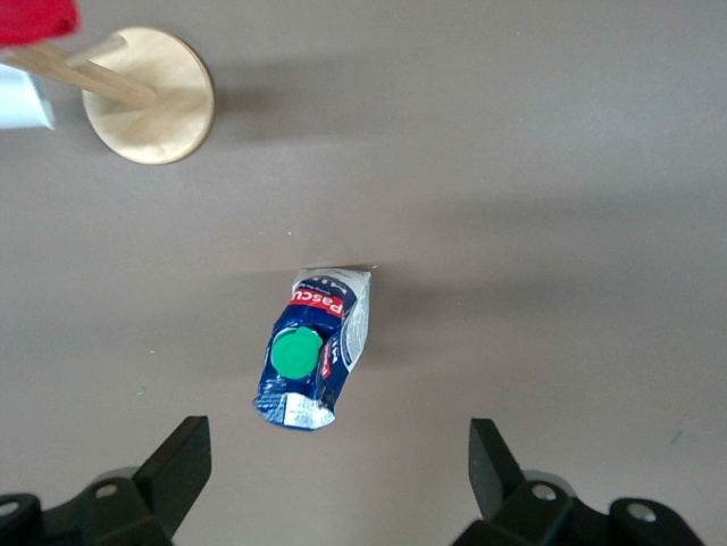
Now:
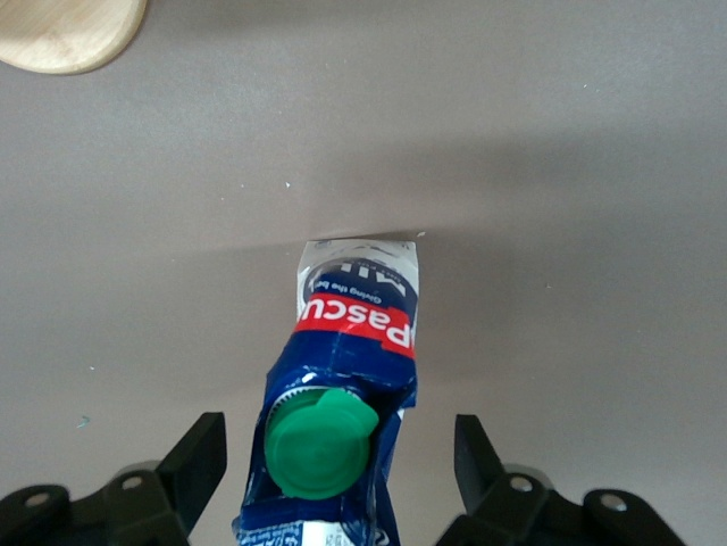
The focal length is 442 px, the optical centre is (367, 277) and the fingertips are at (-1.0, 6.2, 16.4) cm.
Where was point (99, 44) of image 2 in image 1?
[181, 149]
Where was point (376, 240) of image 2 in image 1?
[342, 269]
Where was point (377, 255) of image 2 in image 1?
[337, 275]
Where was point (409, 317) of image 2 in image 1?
[344, 302]
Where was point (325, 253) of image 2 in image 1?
[308, 274]
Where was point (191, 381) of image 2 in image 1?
[217, 363]
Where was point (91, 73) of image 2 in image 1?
[173, 164]
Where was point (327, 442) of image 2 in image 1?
[299, 351]
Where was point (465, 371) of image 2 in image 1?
[400, 359]
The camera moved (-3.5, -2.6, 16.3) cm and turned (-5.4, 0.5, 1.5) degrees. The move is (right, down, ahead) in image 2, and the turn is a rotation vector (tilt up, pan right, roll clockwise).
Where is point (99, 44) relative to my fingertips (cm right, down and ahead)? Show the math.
Match in image 1: (181, 149)
Lens distortion: small
Without the rotation = (181, 149) rotated by (5.4, -0.5, -1.5) degrees = (166, 107)
Shift in x = 166 - 99 = 67 px
Pixels from centre = 166 - 367 = -201 px
Depth = (focal length · move right - pixels from centre · move ahead) / shift = (442 · (-3.5) - (-201) · 16.3) / 67 = (-1547 - (-3276.3)) / 67 = 1729.3 / 67 = 25.8 cm
Right of the camera ≈ -15.8 cm
Down from the camera ≈ -13.8 cm
Offset = (right, down, depth) - fingertips = (-15.8, -13.8, 25.8) - (-1.0, 6.2, 16.4) = (-14.8, -20.0, 9.4) cm
If I closed now, would that point be between the fingertips? no
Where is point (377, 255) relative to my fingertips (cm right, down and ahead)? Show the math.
Match in image 1: (337, 275)
Lens distortion: small
Without the rotation = (337, 275) rotated by (5.4, -0.5, -1.5) degrees = (332, 234)
Shift in x = 332 - 377 = -45 px
Pixels from centre = 332 - 367 = -35 px
Depth = (focal length · move right - pixels from centre · move ahead) / shift = (442 · (-3.5) - (-35) · 16.3) / (-45) = (-1547 - (-570.5)) / (-45) = -976.5 / (-45) = 21.7 cm
Right of the camera = (x - centre x) · depth / focal length = (377 - 367) · 21.7 / 442 = 0.5 cm
Down from the camera = (y - centre y) · depth / focal length = (255 - 277) · 21.7 / 442 = -1.1 cm
Offset = (right, down, depth) - fingertips = (0.5, -1.1, 21.7) - (-1.0, 6.2, 16.4) = (1.5, -7.3, 5.3) cm
If I closed now, would that point be between the fingertips? no
